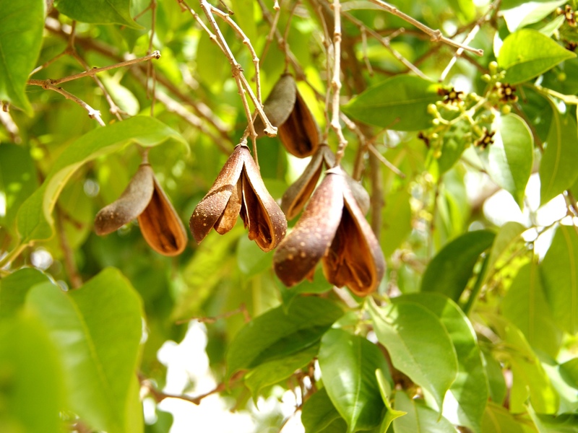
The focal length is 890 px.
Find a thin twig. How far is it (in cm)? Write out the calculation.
Pixel: (68, 97)
Opposite edges: (29, 79), (105, 125)
Apparent size = sqrt((105 - 29)**2 + (125 - 79)**2) = 89 px
Actual size ~ 3.2 cm
Depth = focal length * actual size / apparent size = 890 * 3.2 / 89 = 32.0 cm
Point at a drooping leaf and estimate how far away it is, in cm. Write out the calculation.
Pixel: (76, 158)
Opposite edges: (16, 221), (152, 117)
Apparent size = sqrt((152 - 16)**2 + (221 - 117)**2) = 171 px
Actual size ~ 5.7 cm
Depth = focal length * actual size / apparent size = 890 * 5.7 / 171 = 29.7 cm
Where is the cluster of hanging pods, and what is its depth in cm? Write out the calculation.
Pixel: (261, 213)
Opposite edges: (105, 206), (363, 217)
Apparent size = sqrt((363 - 105)**2 + (217 - 206)**2) = 258 px
Actual size ~ 8.2 cm
Depth = focal length * actual size / apparent size = 890 * 8.2 / 258 = 28.3 cm
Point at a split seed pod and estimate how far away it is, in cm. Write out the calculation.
Pixel: (332, 241)
Opposite edges: (326, 172), (339, 286)
Apparent size = sqrt((339 - 326)**2 + (286 - 172)**2) = 115 px
Actual size ~ 3.5 cm
Depth = focal length * actual size / apparent size = 890 * 3.5 / 115 = 27.1 cm
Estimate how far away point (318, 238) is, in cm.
25.4
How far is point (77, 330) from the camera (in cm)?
25.9
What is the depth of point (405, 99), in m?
0.378
